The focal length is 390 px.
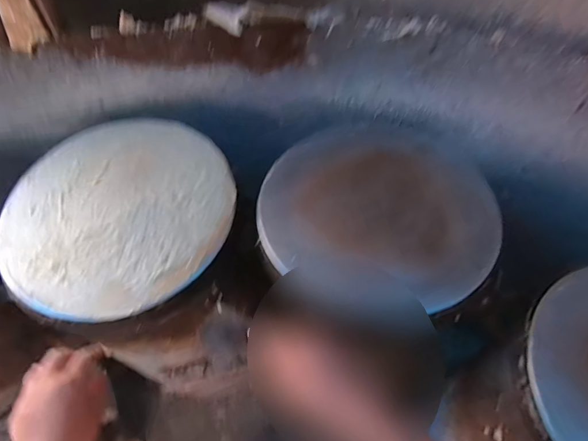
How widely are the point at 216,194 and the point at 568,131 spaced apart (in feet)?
2.235

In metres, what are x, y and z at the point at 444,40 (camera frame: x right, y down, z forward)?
(0.265, -0.320, 0.709)

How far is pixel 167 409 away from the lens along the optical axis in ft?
4.034

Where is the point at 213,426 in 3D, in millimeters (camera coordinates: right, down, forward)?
(-260, 670, 1229)

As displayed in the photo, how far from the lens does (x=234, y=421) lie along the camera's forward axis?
1236 mm

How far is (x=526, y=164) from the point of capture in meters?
0.827

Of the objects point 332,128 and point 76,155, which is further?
point 332,128

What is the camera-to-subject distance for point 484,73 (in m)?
0.740

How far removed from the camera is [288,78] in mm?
801

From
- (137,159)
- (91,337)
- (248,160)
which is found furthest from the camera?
(248,160)

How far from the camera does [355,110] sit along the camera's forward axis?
0.847 metres

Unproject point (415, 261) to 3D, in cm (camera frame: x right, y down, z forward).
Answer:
(17.7, 6.0, 57.5)

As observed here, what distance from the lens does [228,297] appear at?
0.805m

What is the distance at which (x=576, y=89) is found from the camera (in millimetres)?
721

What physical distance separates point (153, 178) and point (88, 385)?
353 mm

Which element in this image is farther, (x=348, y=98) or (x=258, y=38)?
(x=348, y=98)

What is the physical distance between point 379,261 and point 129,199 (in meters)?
0.405

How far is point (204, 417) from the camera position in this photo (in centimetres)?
123.6

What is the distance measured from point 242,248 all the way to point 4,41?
64.0 cm

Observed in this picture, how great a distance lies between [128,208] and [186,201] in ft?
0.299

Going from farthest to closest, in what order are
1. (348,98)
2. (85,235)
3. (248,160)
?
(248,160) → (348,98) → (85,235)

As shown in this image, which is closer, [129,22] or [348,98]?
[129,22]

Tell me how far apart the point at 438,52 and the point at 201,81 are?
0.459m
